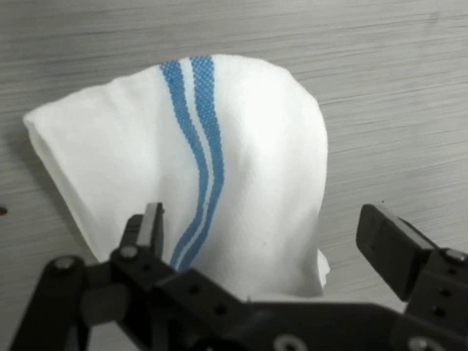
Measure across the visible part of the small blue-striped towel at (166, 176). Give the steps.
Real size ≈ 13.5 cm
Edge pixels: (53, 178), (326, 175)
Apparent size = sqrt((326 - 53)^2 + (178 - 175)^2) = 273 px
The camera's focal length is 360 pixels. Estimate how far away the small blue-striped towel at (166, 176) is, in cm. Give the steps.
Distance from the camera = focal length * real size / apparent size = 360 * 13.5 / 273 = 17.8 cm
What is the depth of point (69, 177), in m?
0.17
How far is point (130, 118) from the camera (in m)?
0.17
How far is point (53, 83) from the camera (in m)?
0.18
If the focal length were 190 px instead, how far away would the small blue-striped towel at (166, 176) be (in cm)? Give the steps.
Distance from the camera = focal length * real size / apparent size = 190 * 13.5 / 273 = 9.4 cm
